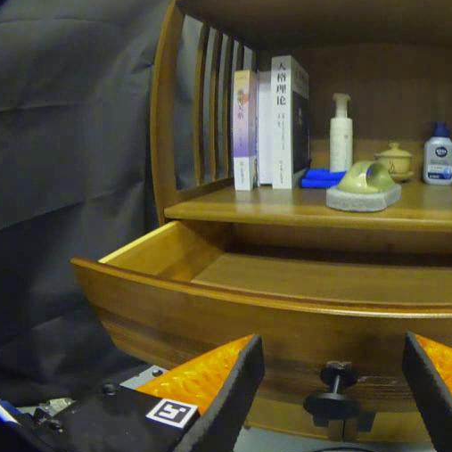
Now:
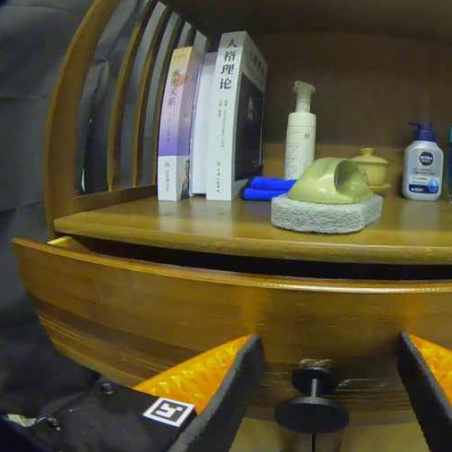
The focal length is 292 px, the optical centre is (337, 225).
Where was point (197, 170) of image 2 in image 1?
[263, 166]
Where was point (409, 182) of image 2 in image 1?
[428, 170]
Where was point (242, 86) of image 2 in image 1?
[293, 101]
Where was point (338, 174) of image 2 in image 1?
[369, 173]
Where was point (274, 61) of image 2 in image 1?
[314, 70]
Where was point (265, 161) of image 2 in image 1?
[313, 155]
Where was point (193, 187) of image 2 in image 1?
[261, 179]
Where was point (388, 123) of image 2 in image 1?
[412, 119]
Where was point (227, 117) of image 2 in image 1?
[285, 127]
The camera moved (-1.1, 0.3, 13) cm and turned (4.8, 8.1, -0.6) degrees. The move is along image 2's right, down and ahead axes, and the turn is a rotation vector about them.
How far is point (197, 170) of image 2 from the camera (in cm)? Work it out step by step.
Same point in image 1: (263, 166)
Lens distortion: too large to triangulate
Estimated depth ≈ 34.7 cm
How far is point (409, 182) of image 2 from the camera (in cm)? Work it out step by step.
Same point in image 1: (428, 170)
Lens distortion: too large to triangulate
Estimated depth ≈ 43.5 cm
